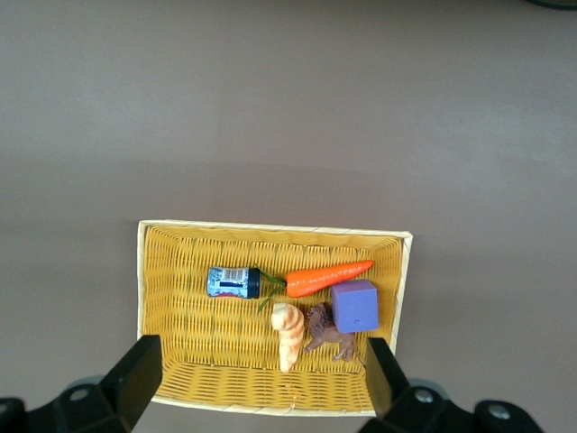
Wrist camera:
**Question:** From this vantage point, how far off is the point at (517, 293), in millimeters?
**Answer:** 573 millimeters

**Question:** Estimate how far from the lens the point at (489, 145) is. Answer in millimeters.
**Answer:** 545 millimeters

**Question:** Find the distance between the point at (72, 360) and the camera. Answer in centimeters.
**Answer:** 57.5 centimeters

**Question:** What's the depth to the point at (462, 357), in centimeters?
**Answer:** 58.5 centimeters

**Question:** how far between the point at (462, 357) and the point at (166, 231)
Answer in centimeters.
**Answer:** 52.6 centimeters

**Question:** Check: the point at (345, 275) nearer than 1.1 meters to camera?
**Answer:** yes

